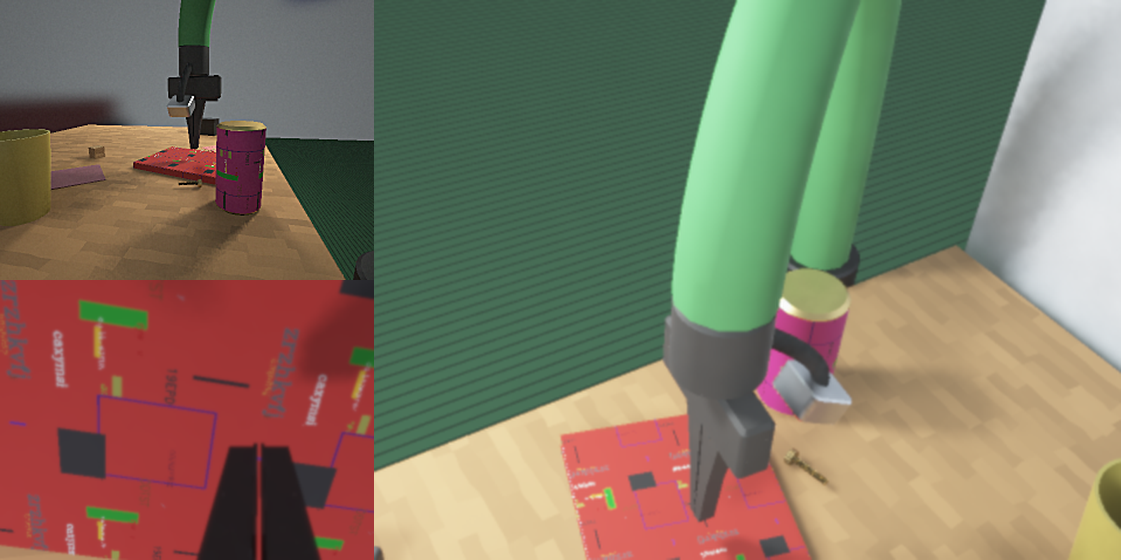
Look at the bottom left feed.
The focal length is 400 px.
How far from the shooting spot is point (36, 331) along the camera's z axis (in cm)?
12.9

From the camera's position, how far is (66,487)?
164 mm

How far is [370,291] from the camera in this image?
103mm

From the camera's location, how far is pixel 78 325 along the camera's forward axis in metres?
0.126

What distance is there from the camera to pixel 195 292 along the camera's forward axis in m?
0.113
